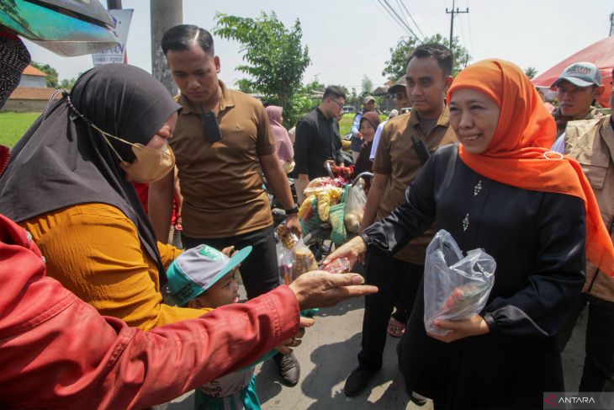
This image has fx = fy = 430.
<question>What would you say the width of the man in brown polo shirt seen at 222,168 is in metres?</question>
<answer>0.56</answer>
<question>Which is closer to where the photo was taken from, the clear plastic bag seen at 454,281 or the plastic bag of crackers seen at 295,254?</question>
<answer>clear plastic bag</answer>
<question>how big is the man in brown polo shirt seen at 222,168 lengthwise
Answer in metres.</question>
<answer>1.62</answer>
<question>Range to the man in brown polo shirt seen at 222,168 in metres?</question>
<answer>1.82</answer>
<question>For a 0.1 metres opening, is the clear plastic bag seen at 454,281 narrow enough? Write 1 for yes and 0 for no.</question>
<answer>0</answer>
